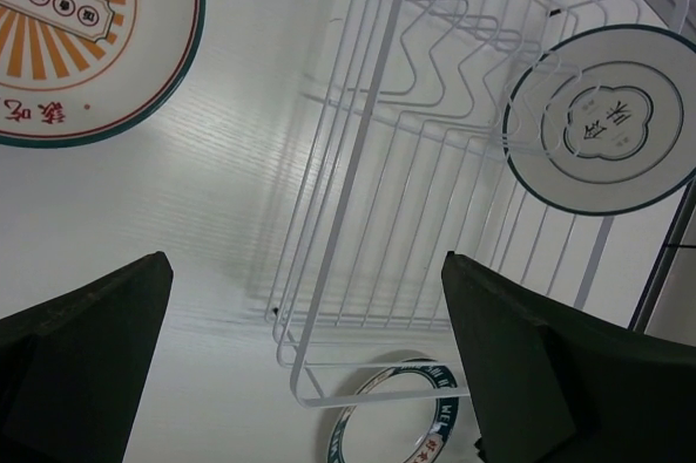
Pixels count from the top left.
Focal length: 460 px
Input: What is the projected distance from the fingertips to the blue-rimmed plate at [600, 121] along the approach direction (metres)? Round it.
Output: 0.26
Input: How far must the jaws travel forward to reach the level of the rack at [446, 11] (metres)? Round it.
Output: 0.33
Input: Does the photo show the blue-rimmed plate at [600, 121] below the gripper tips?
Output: Nope
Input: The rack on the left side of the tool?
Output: Nope
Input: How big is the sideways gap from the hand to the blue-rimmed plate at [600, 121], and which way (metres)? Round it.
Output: right by 0.27
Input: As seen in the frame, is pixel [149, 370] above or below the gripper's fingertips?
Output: Below
